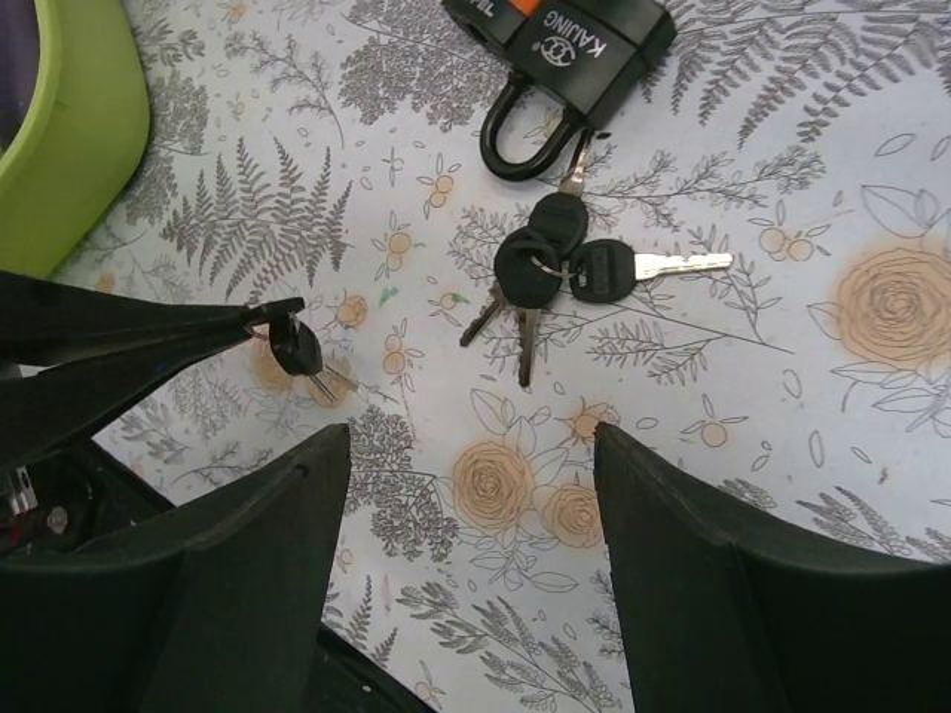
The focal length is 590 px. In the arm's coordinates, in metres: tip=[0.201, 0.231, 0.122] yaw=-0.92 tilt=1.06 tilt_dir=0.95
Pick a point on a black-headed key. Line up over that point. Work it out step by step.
Black-headed key: at (605, 268)
Where the gripper would land: (594, 434)
Offset right in the image ≈ 0.009 m
Offset up in the image ≈ 0.068 m
Image right, in the arm's axes = (cos(yaw), sin(yaw)) = (cos(-0.92), sin(-0.92)) = (0.606, -0.796)
Image up, in the arm's axes = (-sin(yaw), cos(yaw)) = (0.796, 0.606)
Move = offset right × image right + offset up × image up = 0.009 × (0.606, -0.796) + 0.068 × (0.796, 0.606) = (0.060, 0.034) m
Target = tip + move = (0.201, 0.231) + (0.060, 0.034) = (0.261, 0.265) m
Distance to move = √(0.060² + 0.034²) = 0.069 m
Lined up to begin with (within 0.02 m)? 0.069 ≥ 0.02, so no
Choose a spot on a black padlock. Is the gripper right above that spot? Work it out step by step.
Black padlock: at (586, 51)
Where the gripper would land: (594, 434)
Offset right in the image ≈ 0.009 m
Offset up in the image ≈ 0.153 m
Image right, in the arm's axes = (cos(yaw), sin(yaw)) = (cos(-0.92), sin(-0.92)) = (0.606, -0.796)
Image up, in the arm's axes = (-sin(yaw), cos(yaw)) = (0.796, 0.606)
Move = offset right × image right + offset up × image up = 0.009 × (0.606, -0.796) + 0.153 × (0.796, 0.606) = (0.127, 0.086) m
Target = tip + move = (0.201, 0.231) + (0.127, 0.086) = (0.328, 0.317) m
Distance to move = √(0.127² + 0.086²) = 0.153 m
Lined up (within 0.02 m)? 0.153 ≥ 0.02, so no
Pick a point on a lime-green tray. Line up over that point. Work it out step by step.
Lime-green tray: at (78, 149)
Where the gripper would land: (594, 434)
Offset right in the image ≈ -0.293 m
Offset up in the image ≈ 0.169 m
Image right, in the arm's axes = (cos(yaw), sin(yaw)) = (cos(-0.92), sin(-0.92)) = (0.606, -0.796)
Image up, in the arm's axes = (-sin(yaw), cos(yaw)) = (0.796, 0.606)
Move = offset right × image right + offset up × image up = -0.293 × (0.606, -0.796) + 0.169 × (0.796, 0.606) = (-0.043, 0.336) m
Target = tip + move = (0.201, 0.231) + (-0.043, 0.336) = (0.158, 0.567) m
Distance to move = √((-0.043)² + 0.336²) = 0.339 m
Lined up to begin with (within 0.02 m)? 0.339 ≥ 0.02, so no
